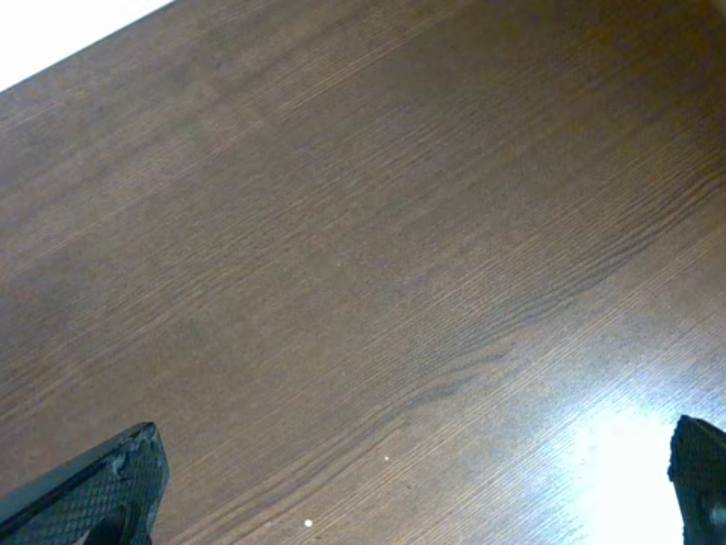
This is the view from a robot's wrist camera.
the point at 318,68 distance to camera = 44.1 centimetres
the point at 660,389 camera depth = 38.4 centimetres
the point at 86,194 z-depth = 42.1 centimetres
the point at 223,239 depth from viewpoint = 41.3 centimetres
